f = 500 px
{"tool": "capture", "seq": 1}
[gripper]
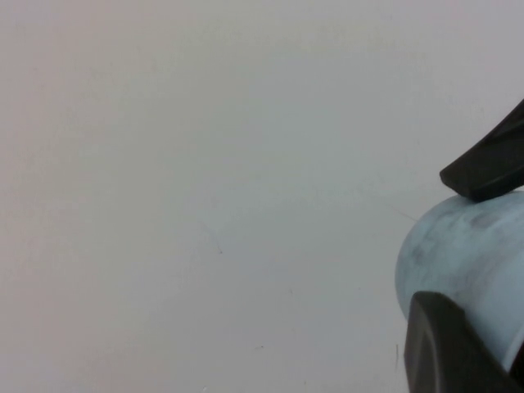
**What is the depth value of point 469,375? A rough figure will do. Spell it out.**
eight centimetres

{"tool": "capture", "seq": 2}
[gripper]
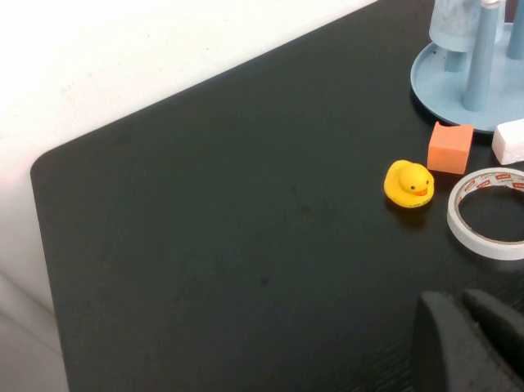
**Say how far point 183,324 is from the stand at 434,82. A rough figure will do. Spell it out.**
forty centimetres

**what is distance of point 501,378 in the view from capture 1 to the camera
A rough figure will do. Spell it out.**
eight centimetres

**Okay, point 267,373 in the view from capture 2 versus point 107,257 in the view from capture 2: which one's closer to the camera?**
point 267,373 in the view from capture 2

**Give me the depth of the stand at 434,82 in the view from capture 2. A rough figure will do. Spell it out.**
fifty-nine centimetres

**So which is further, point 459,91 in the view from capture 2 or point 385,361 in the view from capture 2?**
point 459,91 in the view from capture 2

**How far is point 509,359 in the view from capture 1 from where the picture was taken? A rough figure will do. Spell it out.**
nine centimetres

